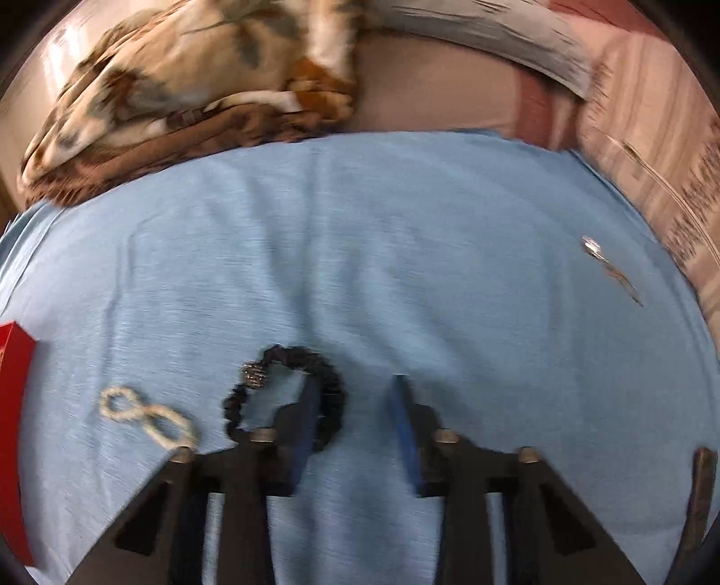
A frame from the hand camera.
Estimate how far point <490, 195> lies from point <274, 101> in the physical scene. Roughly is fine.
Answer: roughly 26 cm
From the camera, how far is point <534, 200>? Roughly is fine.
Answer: roughly 21 cm
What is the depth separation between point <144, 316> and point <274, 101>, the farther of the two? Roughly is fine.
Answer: roughly 11 cm
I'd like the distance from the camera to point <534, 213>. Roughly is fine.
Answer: roughly 20 cm
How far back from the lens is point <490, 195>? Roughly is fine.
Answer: roughly 21 cm
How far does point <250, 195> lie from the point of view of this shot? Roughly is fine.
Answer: roughly 21 cm
